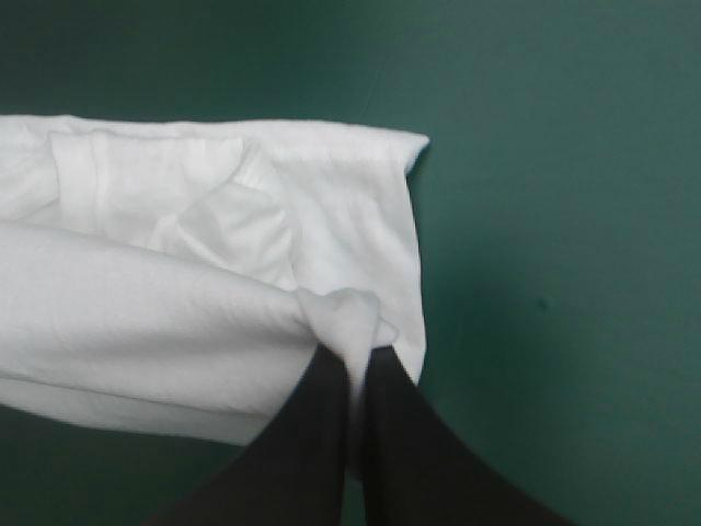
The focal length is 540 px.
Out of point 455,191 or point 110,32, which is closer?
point 455,191

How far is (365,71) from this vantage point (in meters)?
0.242

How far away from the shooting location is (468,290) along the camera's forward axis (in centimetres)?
22.7

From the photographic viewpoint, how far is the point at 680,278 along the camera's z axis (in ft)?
0.685

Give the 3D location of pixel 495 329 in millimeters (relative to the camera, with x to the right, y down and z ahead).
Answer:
(60, 38, 224)

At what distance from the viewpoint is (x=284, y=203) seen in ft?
0.776

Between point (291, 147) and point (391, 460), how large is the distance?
182 millimetres

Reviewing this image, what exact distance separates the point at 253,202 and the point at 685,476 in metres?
0.200

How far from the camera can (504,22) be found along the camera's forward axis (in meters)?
0.229

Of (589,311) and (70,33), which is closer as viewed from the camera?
(589,311)

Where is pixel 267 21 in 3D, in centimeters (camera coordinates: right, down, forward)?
(-3.8, -10.1, 25.4)

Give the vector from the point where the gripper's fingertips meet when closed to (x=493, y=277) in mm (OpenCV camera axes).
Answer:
(59, -15, 103)

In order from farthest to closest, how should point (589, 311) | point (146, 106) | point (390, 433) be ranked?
point (146, 106) → point (589, 311) → point (390, 433)

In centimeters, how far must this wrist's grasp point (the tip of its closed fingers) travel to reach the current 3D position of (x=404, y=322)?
10.7

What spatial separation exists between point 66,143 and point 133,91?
1.59 inches

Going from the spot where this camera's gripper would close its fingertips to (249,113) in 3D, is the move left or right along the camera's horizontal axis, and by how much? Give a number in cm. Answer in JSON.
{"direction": "left", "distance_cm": 4.8}

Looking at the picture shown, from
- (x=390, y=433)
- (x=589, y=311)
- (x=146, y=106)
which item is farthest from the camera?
(x=146, y=106)

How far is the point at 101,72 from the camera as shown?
10.76 inches

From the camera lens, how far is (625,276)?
21.3 cm

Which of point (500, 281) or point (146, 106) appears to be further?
point (146, 106)

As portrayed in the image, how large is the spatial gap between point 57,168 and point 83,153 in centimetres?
1.5

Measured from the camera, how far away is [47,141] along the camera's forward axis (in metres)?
0.274

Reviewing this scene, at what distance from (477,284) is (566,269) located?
3.6 cm

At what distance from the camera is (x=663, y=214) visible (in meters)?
0.211

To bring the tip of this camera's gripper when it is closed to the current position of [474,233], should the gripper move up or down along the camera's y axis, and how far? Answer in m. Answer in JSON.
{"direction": "up", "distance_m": 0.034}

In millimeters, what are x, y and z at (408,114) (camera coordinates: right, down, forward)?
(26, -54, 237)

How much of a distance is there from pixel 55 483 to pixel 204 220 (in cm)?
15.4
